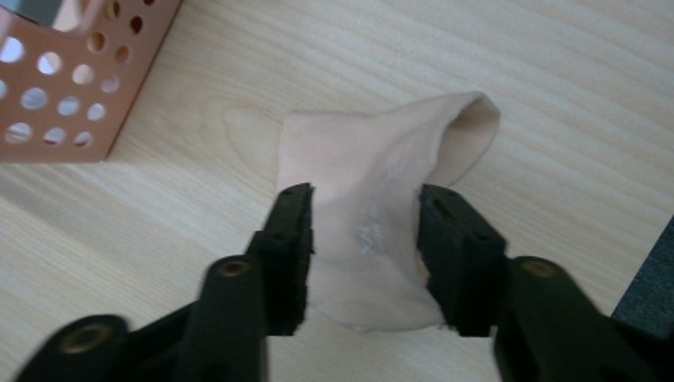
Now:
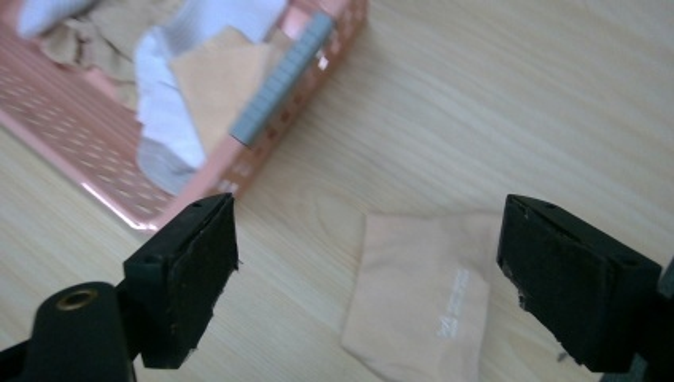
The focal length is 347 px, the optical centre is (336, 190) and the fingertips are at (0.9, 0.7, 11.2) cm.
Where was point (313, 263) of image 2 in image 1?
[230, 200]
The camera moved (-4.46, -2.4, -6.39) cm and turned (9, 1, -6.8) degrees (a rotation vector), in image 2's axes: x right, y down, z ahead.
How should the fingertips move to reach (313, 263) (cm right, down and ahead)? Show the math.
In image 1: (230, 200)
Lens distortion: small
Without the rotation = (230, 200) rotated by (-9, -1, 6.8) degrees = (218, 242)
Disparity in x = 218 - 313 = -95 px
Pixels from centre = 218 - 336 = -118 px
Depth = (focal length × move right - pixels from centre × move ahead) / disparity = (347 × (-4.46) - (-118) × (-6.39)) / (-95) = (-1547.62 - 754.02) / (-95) = -2301.64 / (-95) = 24.2 cm
Right of the camera = (x - centre x) × depth / focal length = (313 - 336) × 24.2 / 347 = -1.6 cm
Down from the camera = (y - centre y) × depth / focal length = (263 - 190) × 24.2 / 347 = 5.1 cm
Offset = (right, down, depth) - fingertips = (-1.6, 5.1, 24.2) - (0.9, 0.7, 11.2) = (-2.5, 4.4, 13.0) cm
Is that point where the fingertips would close? no
